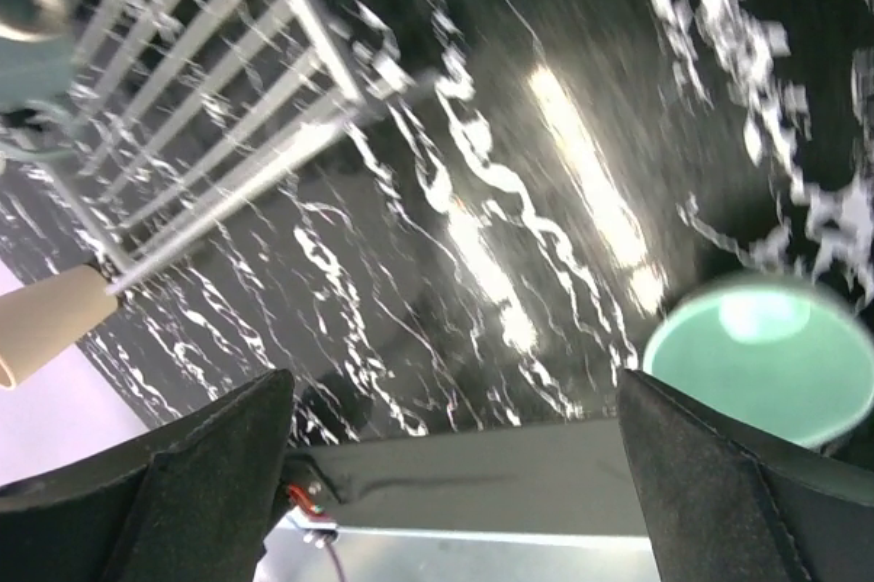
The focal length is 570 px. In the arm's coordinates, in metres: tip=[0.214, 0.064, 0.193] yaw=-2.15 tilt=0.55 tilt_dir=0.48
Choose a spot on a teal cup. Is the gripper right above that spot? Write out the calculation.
Teal cup: pixel (771, 351)
Spot straight below the gripper: (632, 158)
Error right in the picture ≈ 0.088 m
Error up in the picture ≈ -0.086 m
Picture right, in the arm's axes = (cos(yaw), sin(yaw)) = (cos(-2.15), sin(-2.15)) = (-0.547, -0.837)
Picture up, in the arm's axes = (-sin(yaw), cos(yaw)) = (0.837, -0.547)
Move = error right × picture right + error up × picture up = 0.088 × (-0.547, -0.837) + (-0.086) × (0.837, -0.547) = (-0.120, -0.027) m
Target = tip + move = (0.214, 0.064) + (-0.120, -0.027) = (0.094, 0.037) m
Length of the move = √((-0.120)² + (-0.027)²) = 0.123 m
Lined up (within 0.02 m)? 0.123 ≥ 0.02, so no
